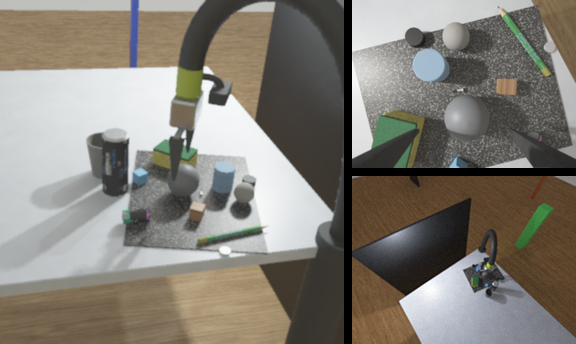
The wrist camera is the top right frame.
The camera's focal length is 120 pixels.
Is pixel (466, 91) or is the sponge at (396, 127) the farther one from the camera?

Pixel (466, 91).

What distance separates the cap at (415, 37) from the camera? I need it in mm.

Approx. 201 mm.

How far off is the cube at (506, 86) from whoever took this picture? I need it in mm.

Approx. 192 mm.

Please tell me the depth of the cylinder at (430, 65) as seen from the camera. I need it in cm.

Approx. 16.4 cm.

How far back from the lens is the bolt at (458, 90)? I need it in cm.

Approx. 21.2 cm.

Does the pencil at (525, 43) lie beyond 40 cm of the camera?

No.

